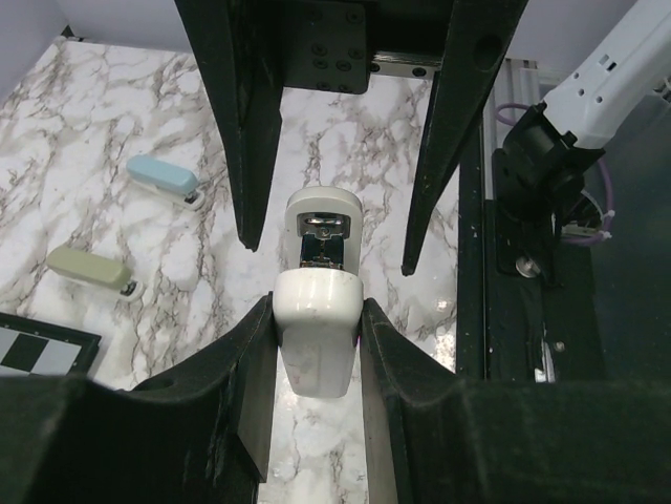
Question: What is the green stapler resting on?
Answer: The green stapler is resting on a white marble-patterned tabletop.

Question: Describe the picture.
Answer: A dark gripper holds a white object above a marble-patterned table with a blue and a green stapler on it, while another pair of black jaws reaches in from the top.

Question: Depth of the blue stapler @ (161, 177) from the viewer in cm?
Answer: 50.1 cm

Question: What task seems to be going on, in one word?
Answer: Grasping

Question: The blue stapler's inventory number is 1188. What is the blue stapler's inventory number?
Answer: The blue stapler's inventory number is 1188.

